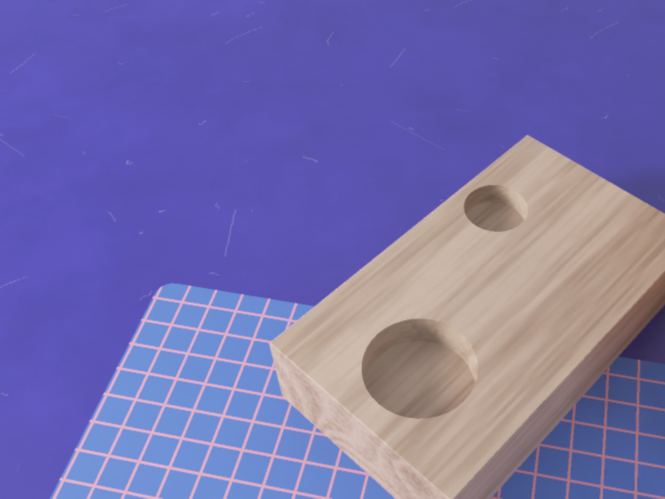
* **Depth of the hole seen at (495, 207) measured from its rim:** 13 mm
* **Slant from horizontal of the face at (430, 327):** 90 degrees
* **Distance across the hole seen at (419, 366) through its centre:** 52 mm
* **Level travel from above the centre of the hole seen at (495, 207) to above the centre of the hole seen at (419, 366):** 105 mm
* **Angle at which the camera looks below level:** 50 degrees
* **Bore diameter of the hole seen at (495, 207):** 34 mm
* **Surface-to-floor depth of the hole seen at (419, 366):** 19 mm
